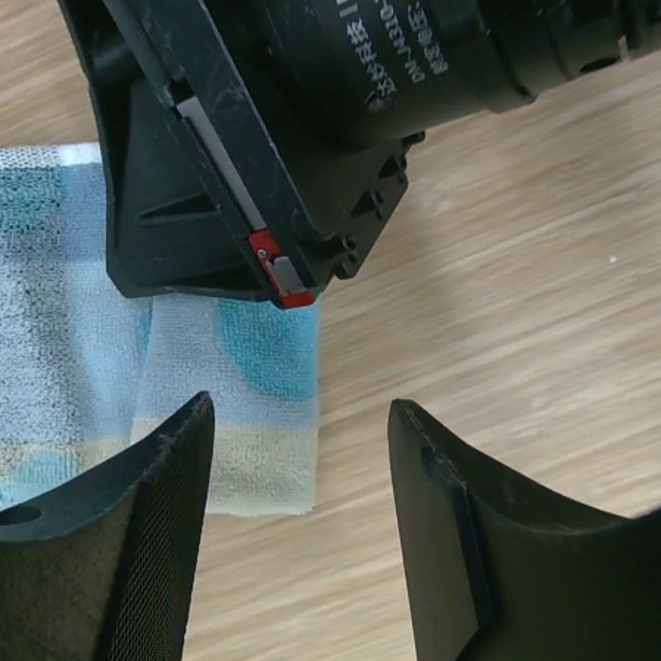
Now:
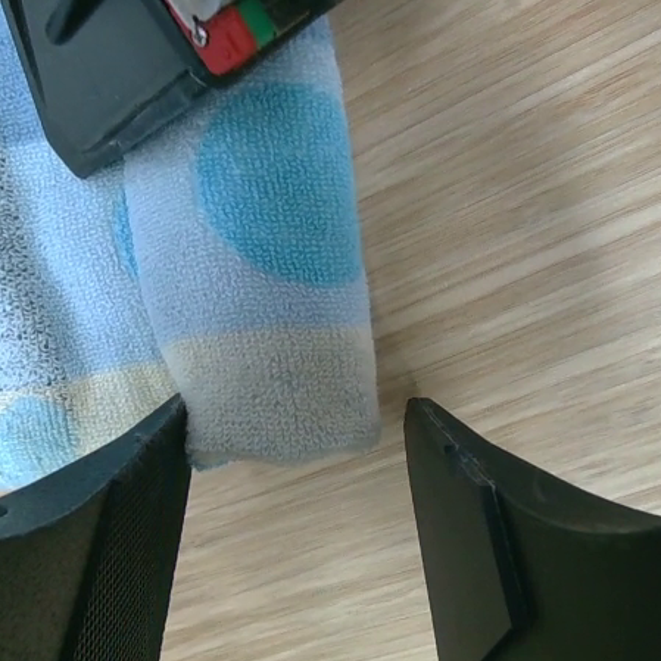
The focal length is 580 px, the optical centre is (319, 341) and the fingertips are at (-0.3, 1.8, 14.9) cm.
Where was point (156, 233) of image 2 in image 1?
[177, 343]
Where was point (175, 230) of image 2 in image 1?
[196, 347]
